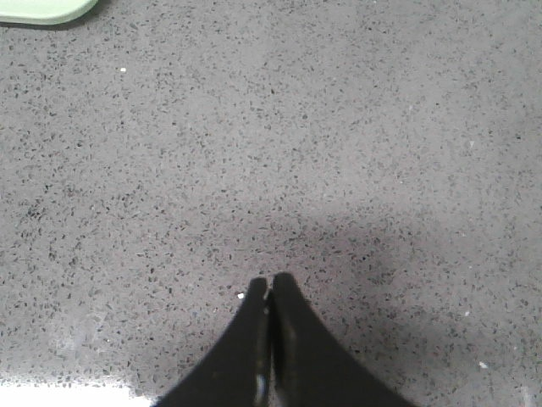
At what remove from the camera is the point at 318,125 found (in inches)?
10.54

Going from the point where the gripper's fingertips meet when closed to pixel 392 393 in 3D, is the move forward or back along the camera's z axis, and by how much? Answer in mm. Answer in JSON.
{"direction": "back", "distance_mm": 53}

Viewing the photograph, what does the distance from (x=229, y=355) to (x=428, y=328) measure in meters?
0.193

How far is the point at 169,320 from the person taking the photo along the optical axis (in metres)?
0.221

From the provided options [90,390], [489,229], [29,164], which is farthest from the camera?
[489,229]

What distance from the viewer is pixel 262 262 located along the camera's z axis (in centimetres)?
23.6

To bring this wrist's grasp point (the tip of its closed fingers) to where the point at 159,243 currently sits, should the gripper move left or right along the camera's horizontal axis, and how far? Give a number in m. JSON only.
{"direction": "left", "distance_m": 0.064}

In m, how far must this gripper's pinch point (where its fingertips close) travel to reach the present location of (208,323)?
0.118

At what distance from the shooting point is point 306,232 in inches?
9.64

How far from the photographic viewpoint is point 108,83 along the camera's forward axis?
0.259 metres

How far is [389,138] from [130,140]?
0.162 meters

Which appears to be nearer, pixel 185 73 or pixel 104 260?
pixel 104 260

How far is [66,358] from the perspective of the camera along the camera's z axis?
0.689ft

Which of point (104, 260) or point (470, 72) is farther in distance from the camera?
point (470, 72)

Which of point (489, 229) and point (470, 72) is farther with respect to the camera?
point (470, 72)

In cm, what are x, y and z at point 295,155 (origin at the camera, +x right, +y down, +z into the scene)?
(1.7, -2.4, 25.9)

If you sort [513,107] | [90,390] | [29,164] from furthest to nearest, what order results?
[513,107], [29,164], [90,390]

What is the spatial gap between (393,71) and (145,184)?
0.594ft

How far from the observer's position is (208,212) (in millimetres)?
241

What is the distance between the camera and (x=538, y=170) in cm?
27.7

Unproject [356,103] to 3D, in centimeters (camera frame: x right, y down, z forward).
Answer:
(5.8, -6.0, 27.6)

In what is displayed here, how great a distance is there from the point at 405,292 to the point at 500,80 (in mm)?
169

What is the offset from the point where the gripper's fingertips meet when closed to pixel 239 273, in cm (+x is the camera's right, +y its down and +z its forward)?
(-1.9, 1.2, 11.6)

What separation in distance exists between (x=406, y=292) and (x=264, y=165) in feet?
0.364

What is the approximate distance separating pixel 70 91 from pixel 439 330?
10.14 inches

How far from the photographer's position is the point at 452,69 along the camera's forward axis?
0.963 feet

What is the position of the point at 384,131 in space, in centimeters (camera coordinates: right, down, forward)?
(7.6, -4.0, 27.2)
